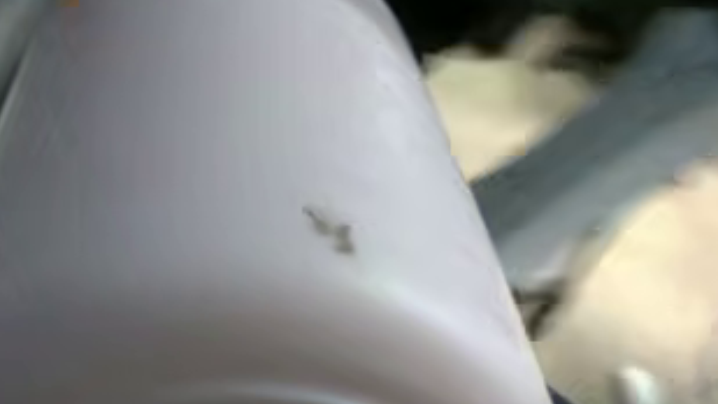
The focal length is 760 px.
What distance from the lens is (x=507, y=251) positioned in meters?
0.474

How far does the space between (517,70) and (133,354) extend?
2561 millimetres

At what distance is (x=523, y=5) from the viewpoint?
0.195 m

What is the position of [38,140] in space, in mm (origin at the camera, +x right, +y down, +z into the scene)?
(-37, -7, 82)

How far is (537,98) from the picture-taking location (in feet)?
8.141

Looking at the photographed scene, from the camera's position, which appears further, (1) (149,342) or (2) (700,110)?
(2) (700,110)

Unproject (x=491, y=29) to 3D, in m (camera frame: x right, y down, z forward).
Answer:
(0.033, -0.044, 0.196)

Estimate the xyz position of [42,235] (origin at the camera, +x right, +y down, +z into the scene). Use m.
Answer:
(-0.030, 0.003, 0.069)

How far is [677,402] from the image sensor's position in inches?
77.21

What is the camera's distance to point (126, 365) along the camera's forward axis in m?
0.062

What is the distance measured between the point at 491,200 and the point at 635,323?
1720 mm

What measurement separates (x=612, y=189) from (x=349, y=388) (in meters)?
0.394

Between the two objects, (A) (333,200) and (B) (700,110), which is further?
(B) (700,110)

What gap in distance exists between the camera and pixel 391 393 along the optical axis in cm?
6.6

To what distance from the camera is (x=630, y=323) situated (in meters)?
2.054

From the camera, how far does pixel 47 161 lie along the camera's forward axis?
78 millimetres

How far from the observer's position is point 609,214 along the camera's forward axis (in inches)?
17.75

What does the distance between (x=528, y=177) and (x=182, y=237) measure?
1.332 ft
